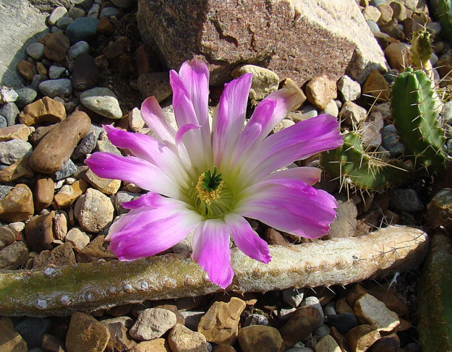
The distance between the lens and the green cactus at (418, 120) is 0.260 meters.
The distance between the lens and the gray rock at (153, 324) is 0.229 meters.
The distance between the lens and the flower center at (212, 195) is 0.225 meters.
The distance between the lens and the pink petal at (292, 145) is 0.210 meters.
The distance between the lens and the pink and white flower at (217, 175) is 0.228 meters.
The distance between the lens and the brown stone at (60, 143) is 0.266 meters.
